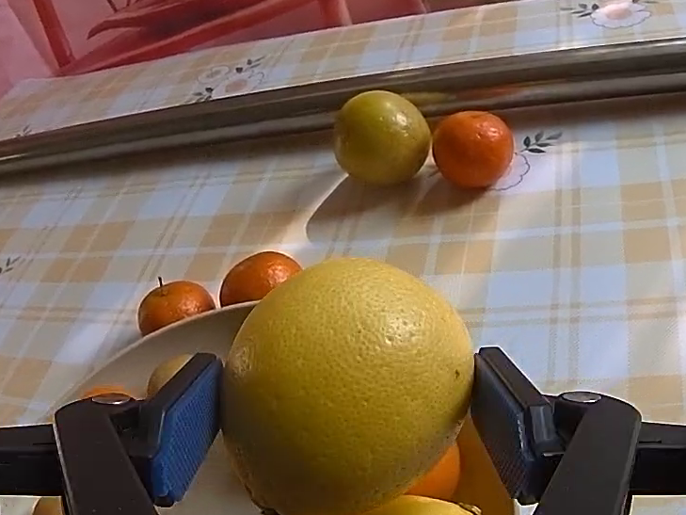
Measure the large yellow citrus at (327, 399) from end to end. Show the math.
Physical size ~ 5.0 cm
Edges: (232, 466), (454, 310)
Apparent size = sqrt((454 - 232)**2 + (466 - 310)**2) = 271 px
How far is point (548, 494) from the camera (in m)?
0.071
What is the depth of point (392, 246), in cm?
32.0
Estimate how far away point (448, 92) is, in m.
0.364
